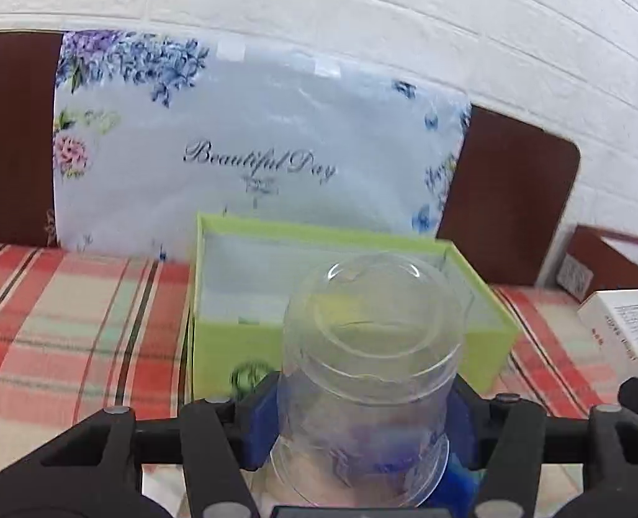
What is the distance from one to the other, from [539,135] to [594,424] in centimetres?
57.3

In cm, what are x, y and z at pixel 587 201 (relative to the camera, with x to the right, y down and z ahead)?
(43.2, -9.5, 65.2)

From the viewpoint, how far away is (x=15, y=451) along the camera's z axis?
25.4cm

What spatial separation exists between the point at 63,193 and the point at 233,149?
0.677ft

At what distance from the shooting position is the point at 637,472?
56mm

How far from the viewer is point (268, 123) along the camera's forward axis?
487 millimetres

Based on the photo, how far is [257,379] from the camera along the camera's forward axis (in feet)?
1.110

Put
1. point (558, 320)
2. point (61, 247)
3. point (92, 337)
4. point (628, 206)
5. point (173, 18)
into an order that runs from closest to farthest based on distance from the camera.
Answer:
1. point (92, 337)
2. point (173, 18)
3. point (61, 247)
4. point (558, 320)
5. point (628, 206)

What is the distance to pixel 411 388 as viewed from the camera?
11.3 cm

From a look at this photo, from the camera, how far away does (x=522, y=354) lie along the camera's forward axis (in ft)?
1.623

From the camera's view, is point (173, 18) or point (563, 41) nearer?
point (173, 18)

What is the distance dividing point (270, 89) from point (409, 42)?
0.173 metres

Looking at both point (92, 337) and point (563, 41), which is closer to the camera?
point (92, 337)

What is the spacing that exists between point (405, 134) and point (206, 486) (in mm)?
507

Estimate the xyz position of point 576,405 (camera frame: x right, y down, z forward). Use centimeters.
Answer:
(27.7, 16.0, 42.7)

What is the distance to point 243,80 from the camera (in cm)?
46.0

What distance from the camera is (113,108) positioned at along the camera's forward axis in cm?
44.0

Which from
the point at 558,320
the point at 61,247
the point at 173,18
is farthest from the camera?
the point at 558,320

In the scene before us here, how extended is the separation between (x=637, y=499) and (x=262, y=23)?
1.680ft

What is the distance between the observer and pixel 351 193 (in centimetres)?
54.4

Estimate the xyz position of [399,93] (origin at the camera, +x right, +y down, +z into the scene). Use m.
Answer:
(0.090, -0.191, 0.500)

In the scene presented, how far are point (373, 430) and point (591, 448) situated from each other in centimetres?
5.7
